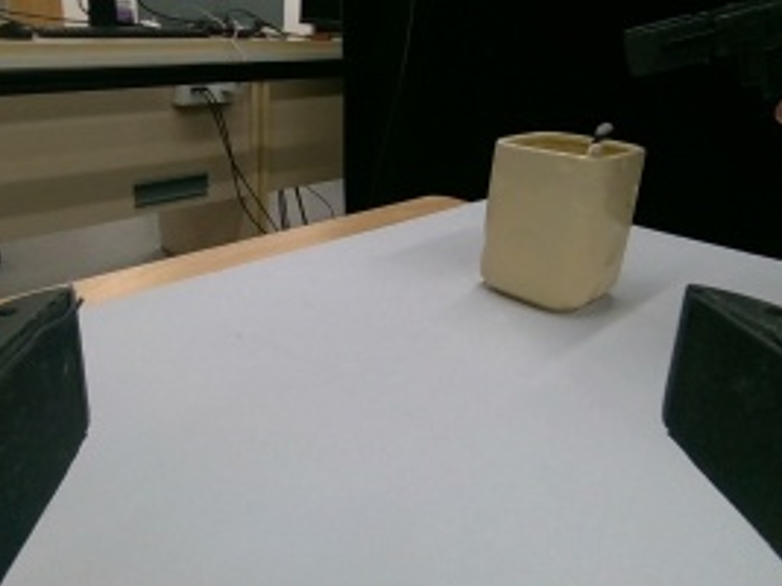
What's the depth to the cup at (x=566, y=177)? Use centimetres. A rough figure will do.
40 cm
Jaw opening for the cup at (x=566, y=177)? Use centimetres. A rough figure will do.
10 cm
